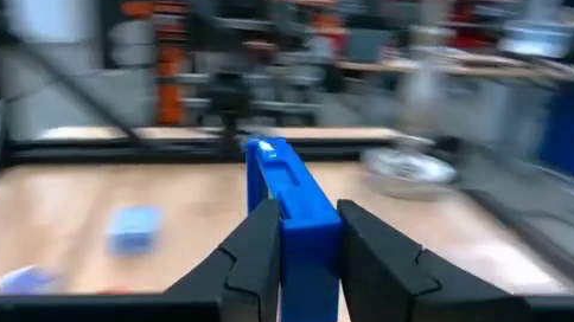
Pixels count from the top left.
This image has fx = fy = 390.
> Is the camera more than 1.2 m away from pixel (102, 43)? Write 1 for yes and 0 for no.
1
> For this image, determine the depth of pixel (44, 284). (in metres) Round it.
0.3
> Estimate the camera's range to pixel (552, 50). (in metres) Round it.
2.4
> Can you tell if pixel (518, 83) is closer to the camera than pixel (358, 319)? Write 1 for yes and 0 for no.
0
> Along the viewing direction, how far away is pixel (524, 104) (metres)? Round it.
2.8
